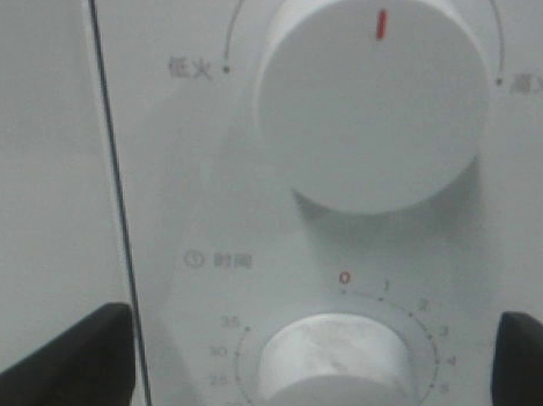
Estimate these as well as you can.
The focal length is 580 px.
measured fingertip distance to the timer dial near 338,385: 0.8 centimetres
